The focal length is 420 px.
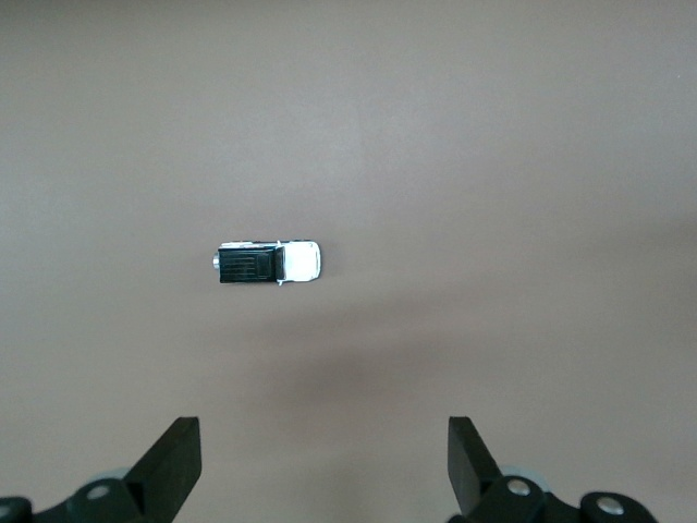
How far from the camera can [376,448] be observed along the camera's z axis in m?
0.59

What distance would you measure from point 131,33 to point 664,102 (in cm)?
68.0

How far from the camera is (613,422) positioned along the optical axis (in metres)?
0.59

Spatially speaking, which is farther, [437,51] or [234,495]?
[234,495]

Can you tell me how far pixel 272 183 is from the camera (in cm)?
54.7

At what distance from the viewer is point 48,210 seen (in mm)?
549

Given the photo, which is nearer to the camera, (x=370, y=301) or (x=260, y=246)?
(x=260, y=246)

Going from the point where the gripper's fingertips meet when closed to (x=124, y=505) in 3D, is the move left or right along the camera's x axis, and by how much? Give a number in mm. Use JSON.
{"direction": "left", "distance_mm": 44}

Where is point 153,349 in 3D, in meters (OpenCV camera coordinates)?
(-0.272, 0.113, 0.574)

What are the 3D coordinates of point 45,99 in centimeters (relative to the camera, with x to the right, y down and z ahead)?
(-38.9, -21.1, 53.1)

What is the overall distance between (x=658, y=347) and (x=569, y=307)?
0.14m

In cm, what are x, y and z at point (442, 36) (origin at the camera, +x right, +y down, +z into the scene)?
(11.3, -28.7, 52.4)

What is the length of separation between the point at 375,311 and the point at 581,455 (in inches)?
14.29

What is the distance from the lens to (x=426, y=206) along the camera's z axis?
21.70 inches

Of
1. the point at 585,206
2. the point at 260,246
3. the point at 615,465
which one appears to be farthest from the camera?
the point at 615,465

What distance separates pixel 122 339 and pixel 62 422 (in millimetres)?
152

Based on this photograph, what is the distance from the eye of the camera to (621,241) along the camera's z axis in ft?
1.83

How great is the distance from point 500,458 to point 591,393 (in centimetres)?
15.6

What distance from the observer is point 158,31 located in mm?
521

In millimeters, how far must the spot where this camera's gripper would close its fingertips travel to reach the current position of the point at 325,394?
436

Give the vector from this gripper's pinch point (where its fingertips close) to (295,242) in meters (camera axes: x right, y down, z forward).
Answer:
(-0.061, -0.092, 0.370)

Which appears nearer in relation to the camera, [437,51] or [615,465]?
[437,51]

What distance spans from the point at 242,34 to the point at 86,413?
55.2 cm

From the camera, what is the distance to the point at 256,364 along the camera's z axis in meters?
0.58

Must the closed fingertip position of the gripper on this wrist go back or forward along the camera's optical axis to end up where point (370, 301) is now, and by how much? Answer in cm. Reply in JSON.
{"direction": "forward", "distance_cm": 40.3}

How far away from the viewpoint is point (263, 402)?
0.58m

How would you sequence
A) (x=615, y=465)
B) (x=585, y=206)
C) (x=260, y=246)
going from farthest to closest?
(x=615, y=465), (x=585, y=206), (x=260, y=246)
